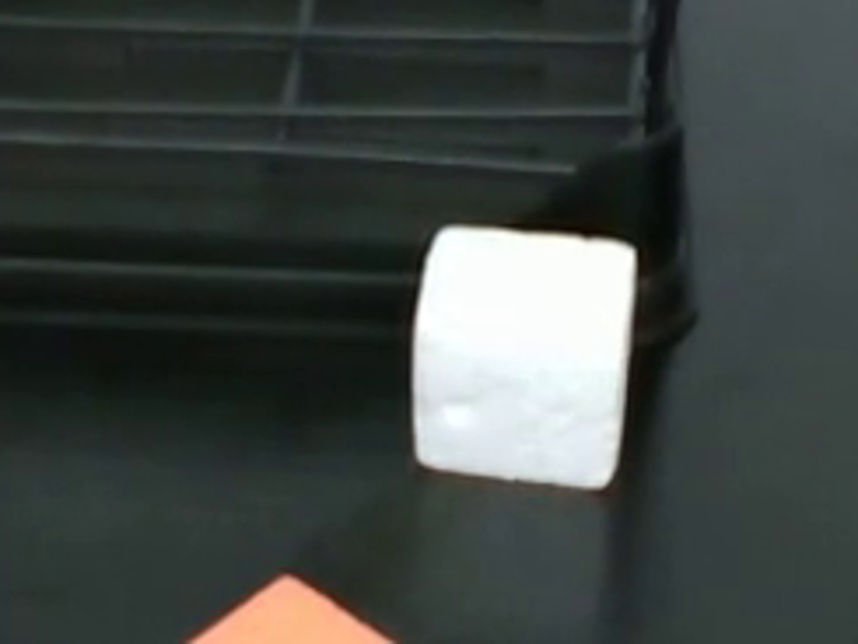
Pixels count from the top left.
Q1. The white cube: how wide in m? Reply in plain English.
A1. About 0.037 metres, judging by the image.

